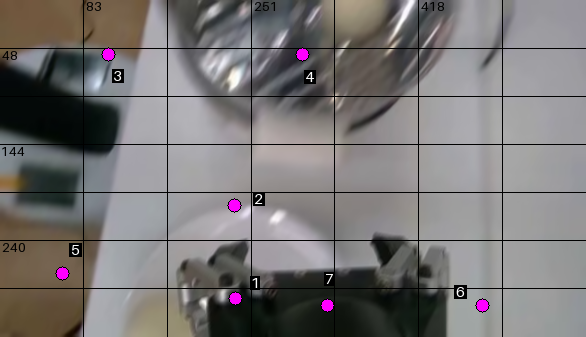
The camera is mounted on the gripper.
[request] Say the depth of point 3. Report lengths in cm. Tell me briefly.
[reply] Roughly 100.3 cm.
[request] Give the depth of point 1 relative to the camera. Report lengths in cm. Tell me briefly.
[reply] The depth is 14.3 cm.
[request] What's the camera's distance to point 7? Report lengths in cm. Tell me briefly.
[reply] 13.8 cm from the camera.
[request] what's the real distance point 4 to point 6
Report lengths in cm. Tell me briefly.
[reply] Roughly 49.4 cm in a straight line.
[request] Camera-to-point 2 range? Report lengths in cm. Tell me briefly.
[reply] Estimated at 45.5 cm.
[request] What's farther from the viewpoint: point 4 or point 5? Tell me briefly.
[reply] Point 5, it's more distant.
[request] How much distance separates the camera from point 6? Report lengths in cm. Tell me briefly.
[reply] About 50.1 cm from the camera.
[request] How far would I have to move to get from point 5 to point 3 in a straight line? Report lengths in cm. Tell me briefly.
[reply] Estimated: 80.7 cm.
